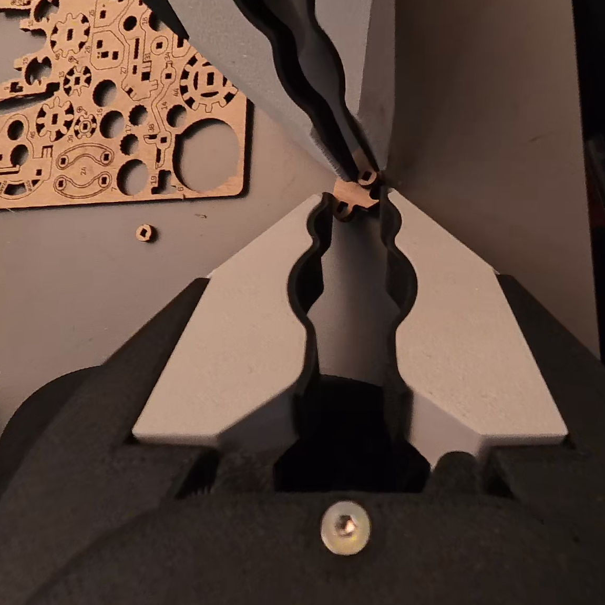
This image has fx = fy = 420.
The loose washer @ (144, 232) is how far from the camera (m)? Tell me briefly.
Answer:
About 0.187 m from the camera.
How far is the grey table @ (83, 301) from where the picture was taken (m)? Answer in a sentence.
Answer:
I'd estimate 0.199 m.
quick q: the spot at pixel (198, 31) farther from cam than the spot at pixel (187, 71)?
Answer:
Nope.
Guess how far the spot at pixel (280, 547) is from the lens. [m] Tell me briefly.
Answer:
Estimated at 0.055 m.
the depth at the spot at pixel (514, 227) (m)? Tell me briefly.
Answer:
About 0.132 m.
